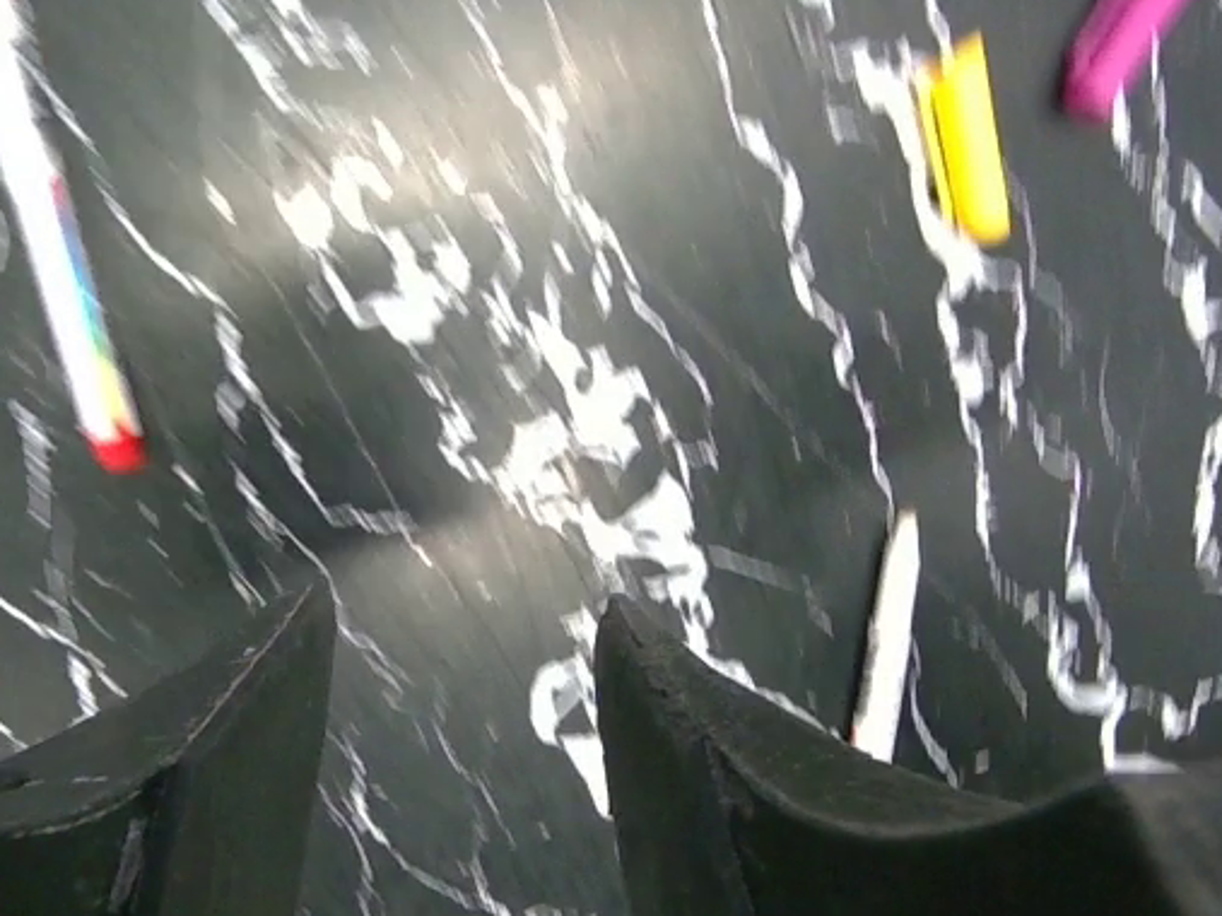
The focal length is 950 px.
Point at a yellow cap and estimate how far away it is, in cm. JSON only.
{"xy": [965, 136], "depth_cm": 21.9}
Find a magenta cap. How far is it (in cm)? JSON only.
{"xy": [1136, 13], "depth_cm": 21.7}
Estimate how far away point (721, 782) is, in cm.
7.7
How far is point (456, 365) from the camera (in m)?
0.224
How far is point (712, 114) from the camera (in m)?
0.219
